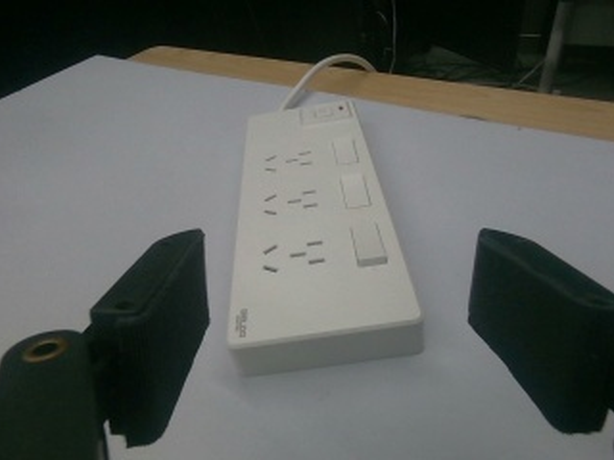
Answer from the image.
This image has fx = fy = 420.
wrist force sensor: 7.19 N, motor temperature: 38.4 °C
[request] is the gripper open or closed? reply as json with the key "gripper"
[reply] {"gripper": "open"}
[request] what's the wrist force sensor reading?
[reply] the wrist force sensor reads 7.19 N.
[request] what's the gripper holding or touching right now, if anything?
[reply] nothing right now
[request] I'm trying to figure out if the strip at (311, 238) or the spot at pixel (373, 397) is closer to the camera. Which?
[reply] spot at pixel (373, 397)
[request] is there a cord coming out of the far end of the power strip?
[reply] yes, a white one
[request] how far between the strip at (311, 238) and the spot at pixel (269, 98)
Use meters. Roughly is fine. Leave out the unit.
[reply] 0.24
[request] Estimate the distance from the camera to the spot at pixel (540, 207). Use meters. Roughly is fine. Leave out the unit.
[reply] 0.25
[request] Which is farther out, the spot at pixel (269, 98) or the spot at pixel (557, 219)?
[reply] spot at pixel (269, 98)
